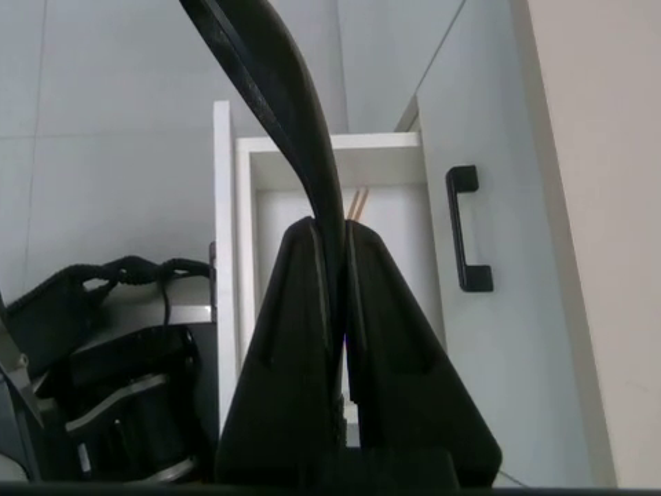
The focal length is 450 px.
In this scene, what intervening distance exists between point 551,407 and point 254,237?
0.364 metres

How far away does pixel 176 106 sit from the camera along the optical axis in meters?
1.080

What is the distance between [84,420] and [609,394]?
0.749 meters

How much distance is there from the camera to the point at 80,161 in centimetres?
104.9

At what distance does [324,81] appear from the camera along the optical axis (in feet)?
3.598

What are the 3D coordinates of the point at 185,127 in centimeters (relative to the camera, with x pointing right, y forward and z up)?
(-35.3, 107.1, 29.4)

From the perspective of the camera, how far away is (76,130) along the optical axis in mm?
1064

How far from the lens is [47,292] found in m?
0.716

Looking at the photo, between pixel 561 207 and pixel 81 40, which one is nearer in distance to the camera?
pixel 561 207

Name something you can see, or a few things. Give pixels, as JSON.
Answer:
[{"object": "black spoon", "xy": [269, 95]}]

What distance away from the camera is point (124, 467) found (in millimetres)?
748

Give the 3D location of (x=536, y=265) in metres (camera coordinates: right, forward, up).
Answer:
(0.131, 0.298, -0.011)

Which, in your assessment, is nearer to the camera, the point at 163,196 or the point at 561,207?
the point at 561,207

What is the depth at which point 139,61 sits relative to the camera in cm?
110.0

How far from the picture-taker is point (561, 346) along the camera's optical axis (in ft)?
0.906

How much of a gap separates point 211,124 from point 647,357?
1009 mm

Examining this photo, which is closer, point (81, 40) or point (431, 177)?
point (431, 177)

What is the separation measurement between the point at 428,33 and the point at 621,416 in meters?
0.383
